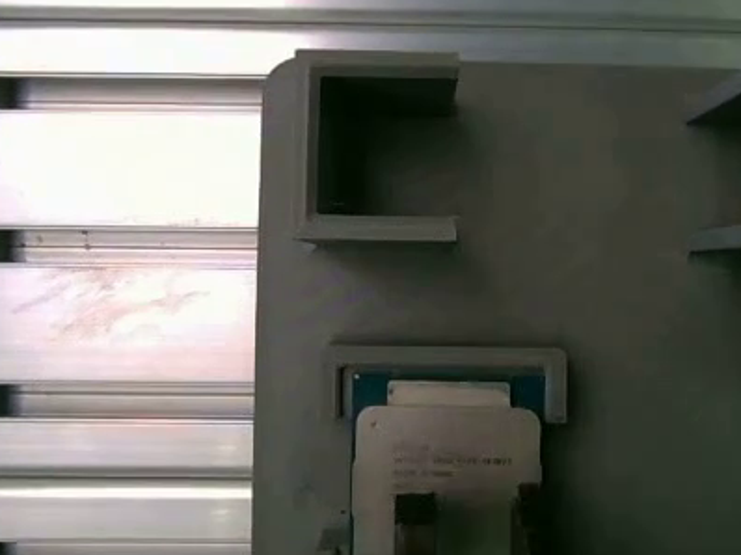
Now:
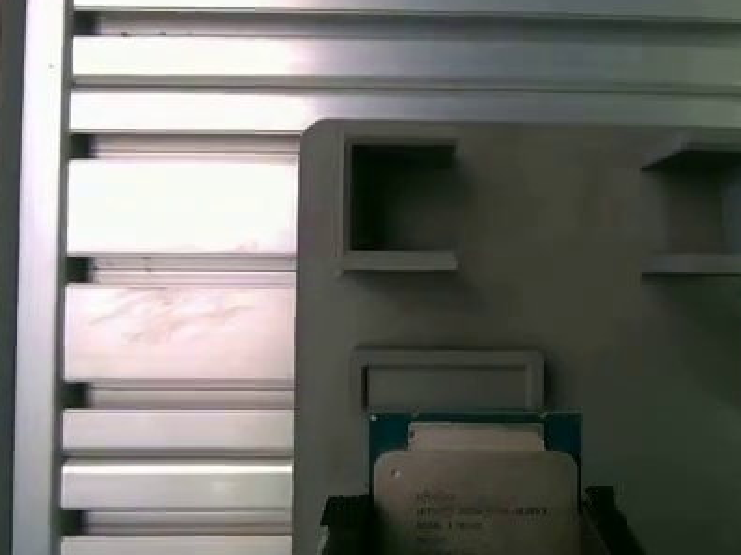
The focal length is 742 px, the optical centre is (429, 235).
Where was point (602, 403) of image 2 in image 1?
[642, 414]
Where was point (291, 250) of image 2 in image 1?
[255, 221]
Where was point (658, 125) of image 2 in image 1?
[713, 69]
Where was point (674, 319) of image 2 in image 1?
[733, 310]
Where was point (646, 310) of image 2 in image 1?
[699, 298]
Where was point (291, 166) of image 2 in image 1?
[258, 119]
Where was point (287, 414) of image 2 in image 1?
[247, 425]
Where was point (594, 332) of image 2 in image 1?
[634, 326]
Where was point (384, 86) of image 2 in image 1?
[374, 21]
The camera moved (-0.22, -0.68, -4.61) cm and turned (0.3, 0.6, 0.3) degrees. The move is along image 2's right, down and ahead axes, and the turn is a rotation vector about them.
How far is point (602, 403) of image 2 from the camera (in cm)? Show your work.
Same point in image 1: (642, 414)
Lens distortion: small
With the camera's turn undone = (642, 414) rotated by (-0.3, -0.6, -0.3) degrees = (635, 416)
Disparity in x = 635 - 602 = 33 px
Pixels from centre = 635 - 429 = 206 px
Depth = (focal length * move right - pixels from centre * move ahead) / disparity = (742 * (-0.22) - 206 * (-4.61)) / 33 = (-163.24 - (-949.66)) / 33 = 786.42 / 33 = 23.8 cm
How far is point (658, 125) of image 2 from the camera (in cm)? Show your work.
Same point in image 1: (713, 69)
Lens distortion: small
With the camera's turn undone = (713, 69) rotated by (-0.3, -0.6, -0.3) degrees = (703, 72)
Disparity in y = 72 - 125 = -53 px
Pixels from centre = 72 - 235 = -163 px
Depth = (focal length * move down - pixels from centre * move ahead) / disparity = (742 * (-0.68) - (-163) * (-4.61)) / (-53) = (-504.56 - 751.43) / (-53) = -1255.99 / (-53) = 23.7 cm
